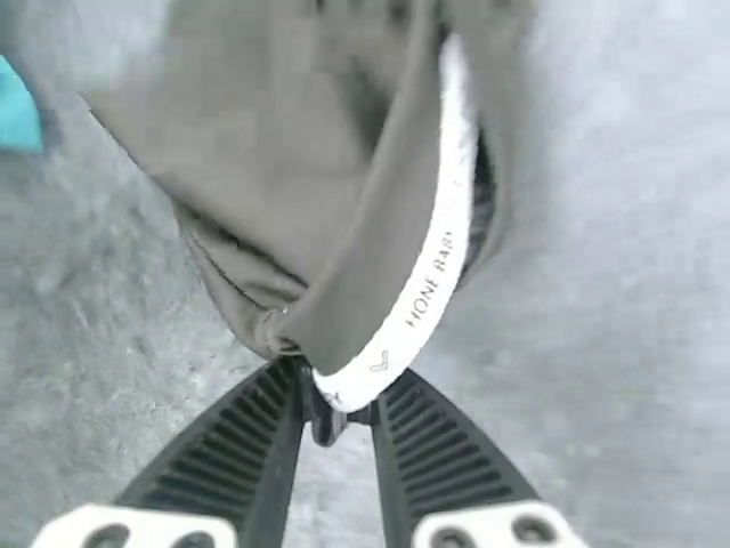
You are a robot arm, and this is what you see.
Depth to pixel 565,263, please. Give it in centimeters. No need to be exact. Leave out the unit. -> 22
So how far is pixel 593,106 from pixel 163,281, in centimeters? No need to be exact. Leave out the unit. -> 19
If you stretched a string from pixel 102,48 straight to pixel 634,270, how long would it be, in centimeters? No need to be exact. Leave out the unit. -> 24
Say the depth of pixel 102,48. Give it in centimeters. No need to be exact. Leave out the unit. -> 20
